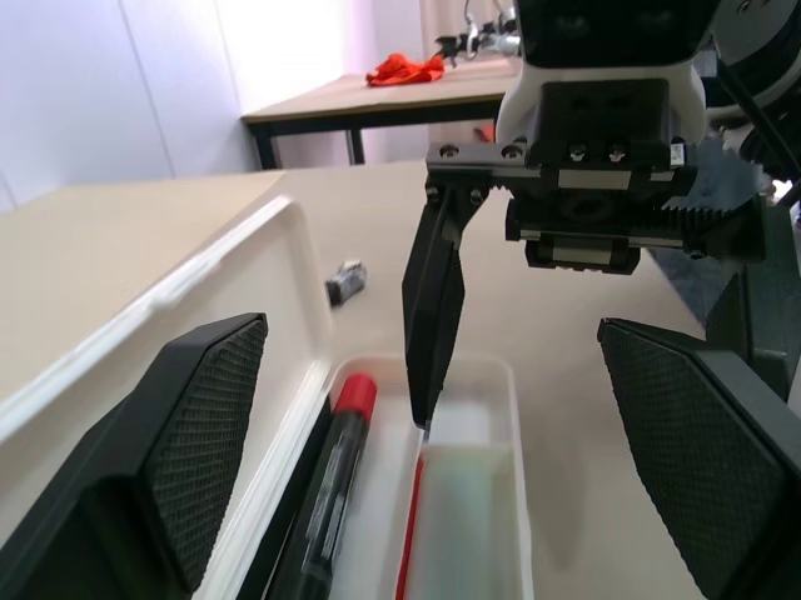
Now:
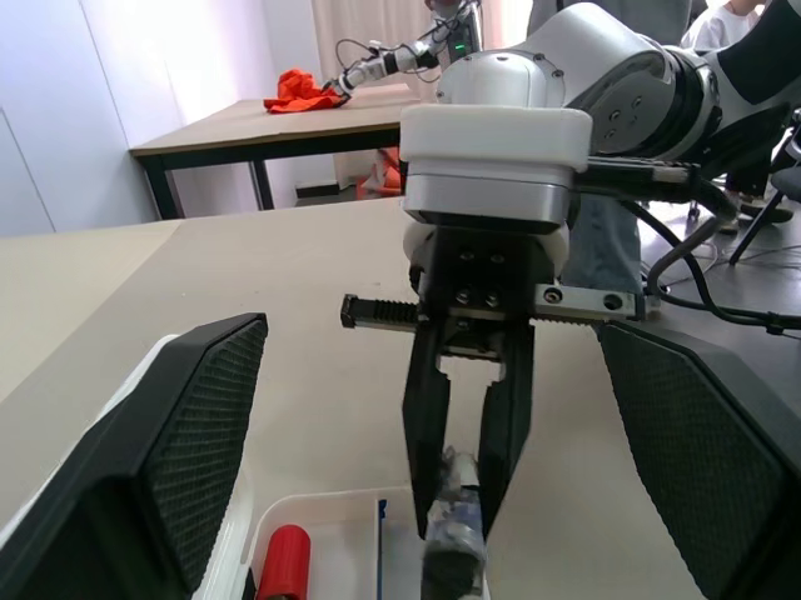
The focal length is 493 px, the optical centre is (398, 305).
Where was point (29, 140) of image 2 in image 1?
[162, 101]
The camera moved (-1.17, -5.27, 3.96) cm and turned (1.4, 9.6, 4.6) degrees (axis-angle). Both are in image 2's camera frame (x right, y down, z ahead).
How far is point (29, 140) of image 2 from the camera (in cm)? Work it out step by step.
Same point in image 1: (162, 101)
Lens distortion: small
Without the rotation = (162, 101) rotated by (-1.4, -9.6, -4.6) degrees = (36, 119)
Disparity in y = 119 - 140 = -21 px
Pixels from centre = 119 - 305 = -186 px
Depth = (focal length * move down - pixels from centre * move ahead) / disparity = (493 * (-5.27) - (-186) * 3.96) / (-21) = (-2598.11 - (-736.56)) / (-21) = -1861.55 / (-21) = 88.6 cm
